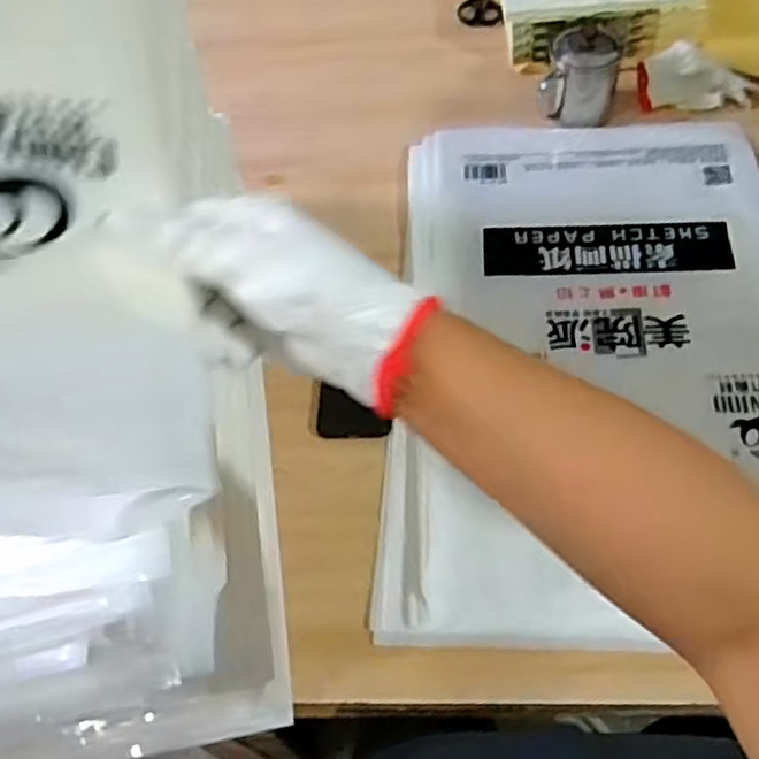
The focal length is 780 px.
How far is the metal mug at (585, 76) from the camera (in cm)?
100.8
